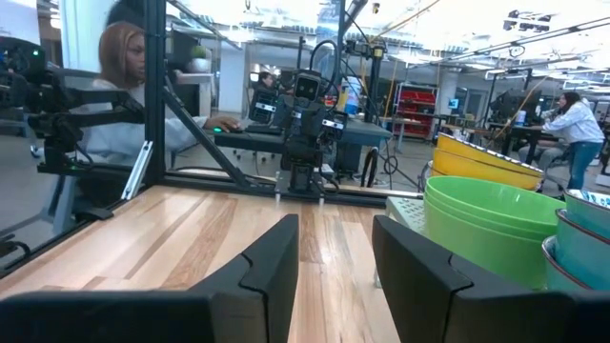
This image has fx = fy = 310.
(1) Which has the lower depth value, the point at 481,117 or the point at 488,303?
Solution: the point at 488,303
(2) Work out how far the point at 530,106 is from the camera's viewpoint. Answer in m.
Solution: 4.13 m
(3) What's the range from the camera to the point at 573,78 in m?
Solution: 4.50 m
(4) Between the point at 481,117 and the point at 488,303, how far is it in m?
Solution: 5.33 m
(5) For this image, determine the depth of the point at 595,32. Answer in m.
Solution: 4.28 m
